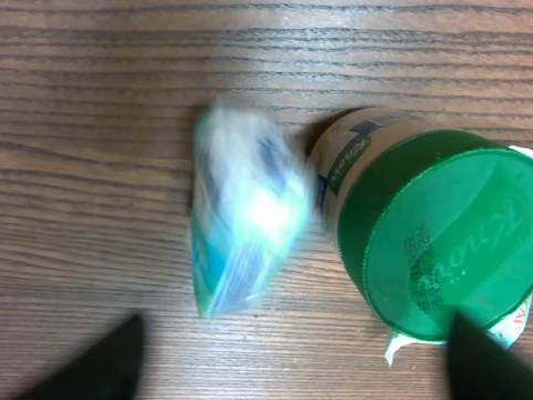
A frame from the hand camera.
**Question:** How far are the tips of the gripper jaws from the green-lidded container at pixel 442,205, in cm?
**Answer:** 5.5 cm

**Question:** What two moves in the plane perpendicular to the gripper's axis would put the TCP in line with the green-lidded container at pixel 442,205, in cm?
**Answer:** Right: 4.4 cm, up: 2.8 cm

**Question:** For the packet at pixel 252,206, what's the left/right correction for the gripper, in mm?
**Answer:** Left: 11 mm

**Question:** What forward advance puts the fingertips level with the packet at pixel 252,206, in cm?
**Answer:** 5.1 cm

